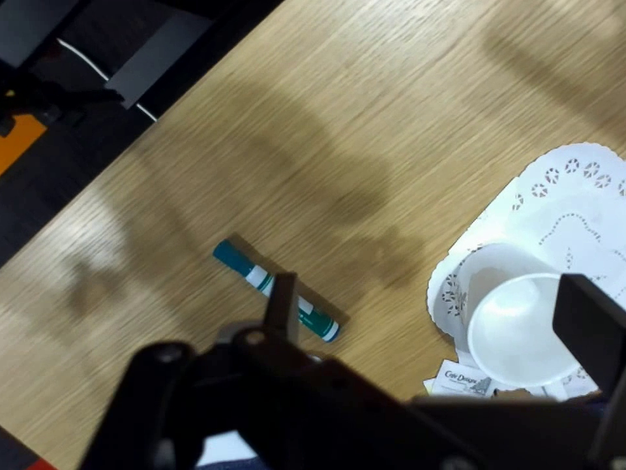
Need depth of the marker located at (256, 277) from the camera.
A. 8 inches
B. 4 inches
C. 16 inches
C
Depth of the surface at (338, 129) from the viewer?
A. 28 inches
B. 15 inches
B
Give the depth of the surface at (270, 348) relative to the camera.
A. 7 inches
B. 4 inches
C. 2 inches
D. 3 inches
B
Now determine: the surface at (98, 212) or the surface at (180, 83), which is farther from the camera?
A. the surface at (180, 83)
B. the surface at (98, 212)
A
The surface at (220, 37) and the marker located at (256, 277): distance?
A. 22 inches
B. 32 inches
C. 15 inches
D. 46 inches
B
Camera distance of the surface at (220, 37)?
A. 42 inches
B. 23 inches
A
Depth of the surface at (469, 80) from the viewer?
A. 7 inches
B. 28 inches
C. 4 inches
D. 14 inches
D
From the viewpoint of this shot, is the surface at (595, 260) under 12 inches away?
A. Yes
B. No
B
